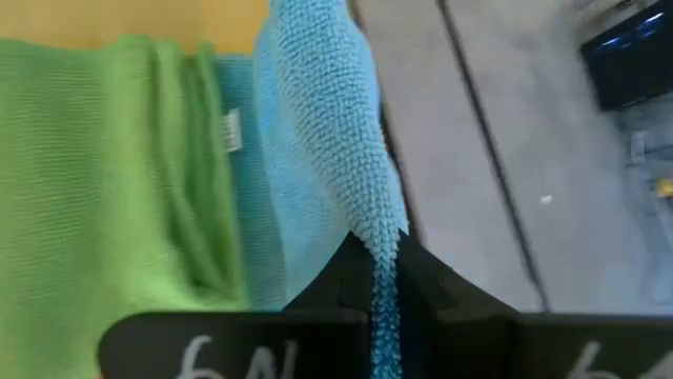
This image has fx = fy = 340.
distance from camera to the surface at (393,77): 135.8 cm
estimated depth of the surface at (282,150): 14.7 cm
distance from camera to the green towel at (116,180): 17.4 cm
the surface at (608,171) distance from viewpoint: 197.1 cm
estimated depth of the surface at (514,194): 156.7 cm
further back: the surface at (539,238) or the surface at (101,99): the surface at (539,238)
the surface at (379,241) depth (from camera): 9.2 cm
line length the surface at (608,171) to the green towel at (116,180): 247.3 cm
